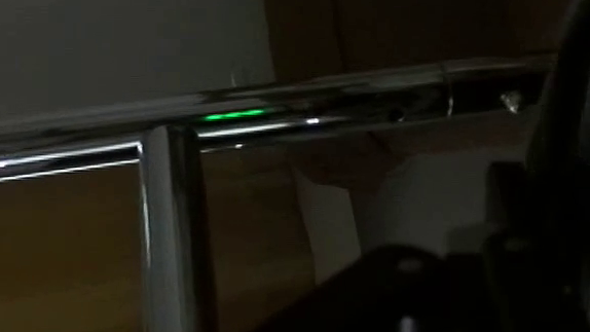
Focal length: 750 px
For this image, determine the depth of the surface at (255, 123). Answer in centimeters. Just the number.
29.4
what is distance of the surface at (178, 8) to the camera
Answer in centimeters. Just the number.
147.2
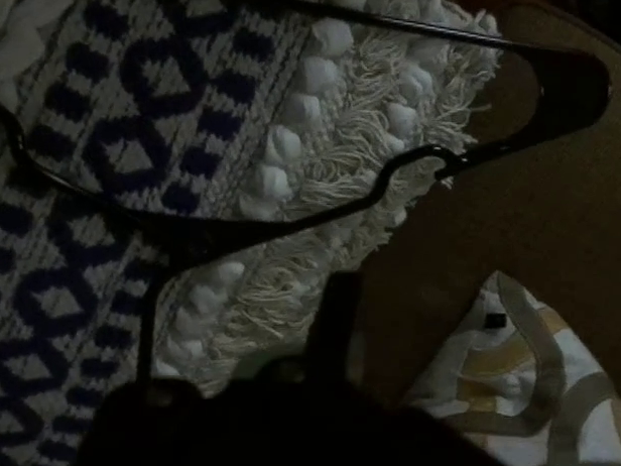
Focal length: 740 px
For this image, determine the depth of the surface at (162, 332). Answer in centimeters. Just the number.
42.0
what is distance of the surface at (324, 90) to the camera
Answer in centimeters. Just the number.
37.2
